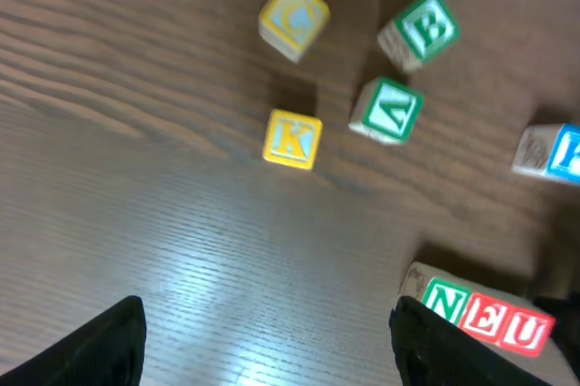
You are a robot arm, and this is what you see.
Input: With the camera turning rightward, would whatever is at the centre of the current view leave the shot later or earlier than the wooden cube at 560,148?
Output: earlier
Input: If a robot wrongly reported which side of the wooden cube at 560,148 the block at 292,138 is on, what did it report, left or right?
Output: right
